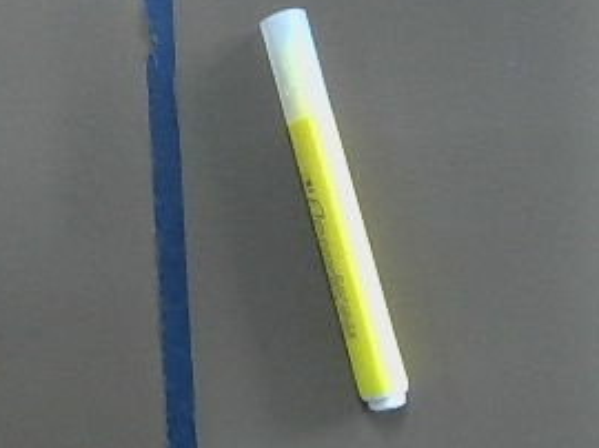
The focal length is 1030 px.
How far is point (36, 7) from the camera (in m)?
0.36
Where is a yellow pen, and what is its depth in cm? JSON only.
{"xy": [336, 216], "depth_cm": 33.0}
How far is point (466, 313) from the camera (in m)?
0.34
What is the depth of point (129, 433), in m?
0.35
